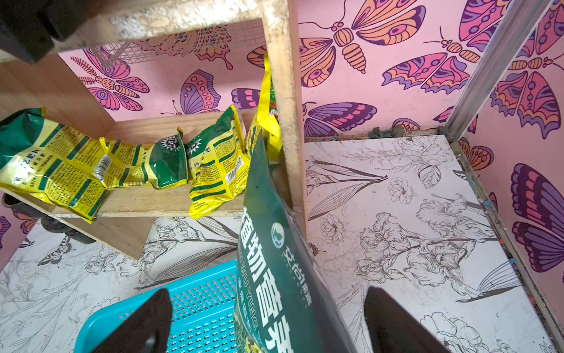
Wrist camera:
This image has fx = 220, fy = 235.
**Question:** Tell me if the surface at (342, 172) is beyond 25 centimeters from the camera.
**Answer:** Yes

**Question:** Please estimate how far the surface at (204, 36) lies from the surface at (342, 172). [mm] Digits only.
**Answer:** 428

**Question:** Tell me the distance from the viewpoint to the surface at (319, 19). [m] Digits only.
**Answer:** 0.448

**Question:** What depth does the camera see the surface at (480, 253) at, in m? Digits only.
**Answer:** 0.423

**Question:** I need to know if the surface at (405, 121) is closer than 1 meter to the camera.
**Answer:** Yes

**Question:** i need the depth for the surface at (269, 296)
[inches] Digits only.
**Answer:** 7.2

